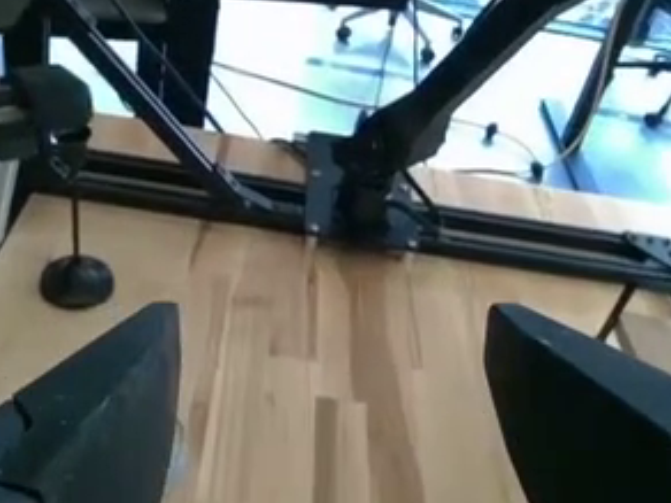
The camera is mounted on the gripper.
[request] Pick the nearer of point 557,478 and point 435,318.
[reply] Out of point 557,478 and point 435,318, closest to the camera is point 557,478.
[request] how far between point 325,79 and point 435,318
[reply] A string stretched from point 325,79 to point 435,318 would measure 252.9 centimetres.
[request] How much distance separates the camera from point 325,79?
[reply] The distance between the lens and point 325,79 is 316.6 centimetres.
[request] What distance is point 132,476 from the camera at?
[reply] Relative to the camera, point 132,476 sits at a depth of 8.1 centimetres.
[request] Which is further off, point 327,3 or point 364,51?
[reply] Between point 364,51 and point 327,3, the one that lies farther from the camera is point 364,51.
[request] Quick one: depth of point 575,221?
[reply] The depth of point 575,221 is 96.4 centimetres.
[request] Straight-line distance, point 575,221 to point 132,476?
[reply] The estimated distance from point 132,476 to point 575,221 is 94.2 centimetres.
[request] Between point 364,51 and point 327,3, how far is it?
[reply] In the real scene, point 327,3 and point 364,51 are separated by 239.6 centimetres, point to point.
